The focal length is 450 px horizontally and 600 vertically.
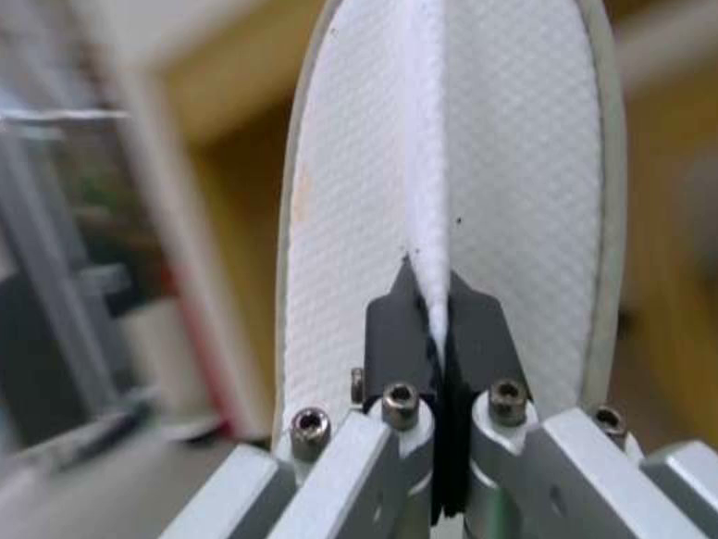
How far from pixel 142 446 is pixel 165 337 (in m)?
0.71

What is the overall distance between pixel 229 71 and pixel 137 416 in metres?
2.38

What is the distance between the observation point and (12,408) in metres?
2.41

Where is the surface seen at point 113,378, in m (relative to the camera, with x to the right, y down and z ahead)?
(-1.254, 0.419, 2.305)

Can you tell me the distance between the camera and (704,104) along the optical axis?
0.63 m

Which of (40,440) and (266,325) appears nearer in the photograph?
(266,325)

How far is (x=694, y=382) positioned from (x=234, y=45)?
88.9 centimetres

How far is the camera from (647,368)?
3.173 feet

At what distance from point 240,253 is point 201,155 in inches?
4.89

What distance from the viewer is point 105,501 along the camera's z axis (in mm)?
1862

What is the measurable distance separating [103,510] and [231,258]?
157.2 centimetres

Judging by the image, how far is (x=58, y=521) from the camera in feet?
6.25

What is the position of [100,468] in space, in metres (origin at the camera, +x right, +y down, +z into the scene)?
(-1.295, 0.749, 2.250)

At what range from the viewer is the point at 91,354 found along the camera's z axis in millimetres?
2261

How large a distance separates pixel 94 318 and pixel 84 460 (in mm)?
698

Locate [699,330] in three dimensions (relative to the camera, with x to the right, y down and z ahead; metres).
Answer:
(0.558, 0.074, 0.683)

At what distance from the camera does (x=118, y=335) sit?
2.36 metres

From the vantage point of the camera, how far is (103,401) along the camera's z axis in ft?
7.59

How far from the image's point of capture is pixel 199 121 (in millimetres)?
683
